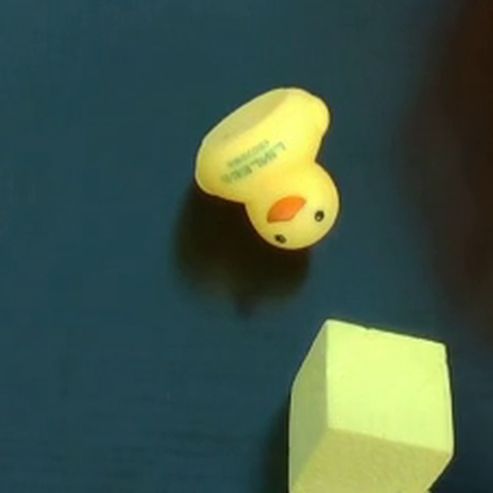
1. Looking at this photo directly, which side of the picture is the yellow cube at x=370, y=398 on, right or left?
right
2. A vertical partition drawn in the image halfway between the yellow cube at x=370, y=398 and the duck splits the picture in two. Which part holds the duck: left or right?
left
